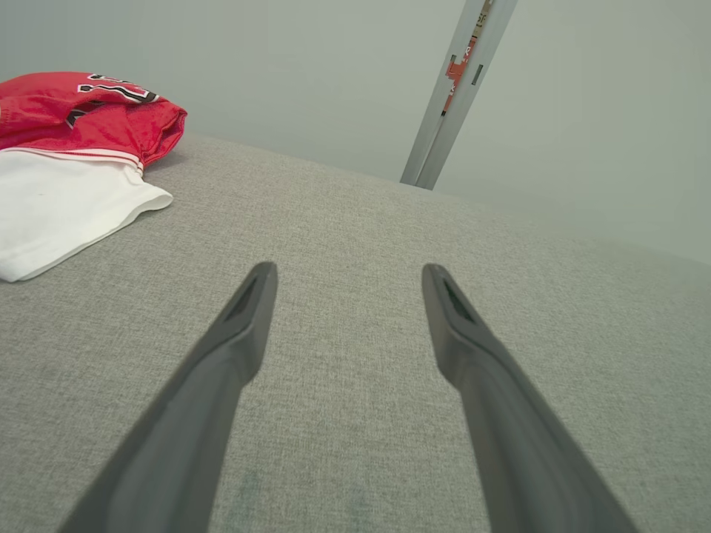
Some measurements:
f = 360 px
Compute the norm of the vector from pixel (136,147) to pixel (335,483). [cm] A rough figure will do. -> 30 cm
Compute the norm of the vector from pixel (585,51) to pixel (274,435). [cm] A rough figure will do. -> 78 cm
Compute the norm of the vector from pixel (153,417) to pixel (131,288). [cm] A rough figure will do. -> 18 cm
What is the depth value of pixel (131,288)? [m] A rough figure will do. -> 0.21 m
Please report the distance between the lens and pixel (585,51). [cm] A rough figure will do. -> 62 cm
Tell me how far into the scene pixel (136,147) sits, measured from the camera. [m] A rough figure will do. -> 0.29 m
